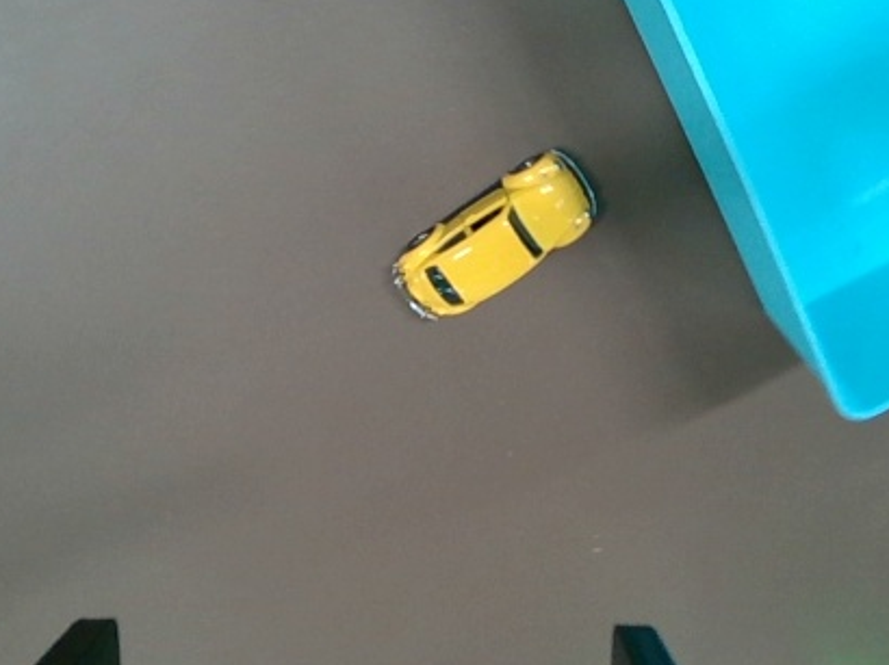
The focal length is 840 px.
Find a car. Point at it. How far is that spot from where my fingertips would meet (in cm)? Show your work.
Where the fingertips would meet: at (375, 644), depth ≈ 16.4 cm
Car: at (460, 261), depth ≈ 43.1 cm
Forward = object depth - fingertip depth = 43.1 - 16.4 = 26.7 cm
Right of the fingertips ≈ 2.6 cm
Down from the fingertips ≈ -10.0 cm
Distance = √(forward² + right² + down²) = √(26.7² + 2.6² + (-10.0)²) = 28.6 cm
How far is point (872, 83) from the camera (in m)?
0.439
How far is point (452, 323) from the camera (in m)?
0.483
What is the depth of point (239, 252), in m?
0.459
